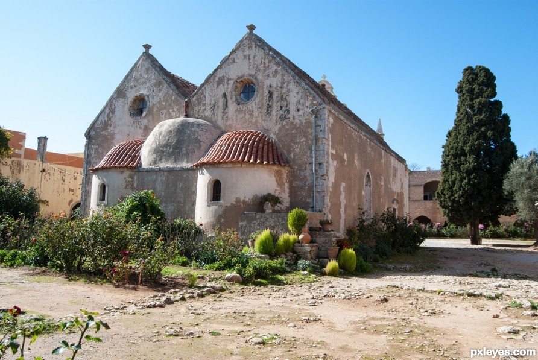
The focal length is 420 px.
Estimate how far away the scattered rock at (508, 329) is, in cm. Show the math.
Edge pixels: (496, 329), (520, 330)
Actual span ≈ 34.7 cm
Span in pixels = √((520 − 496)² + (330 − 329)²) = 24 px
Depth = focal length × actual span ÷ span in pixels = 420 × 34.7 ÷ 24 = 607.3 cm
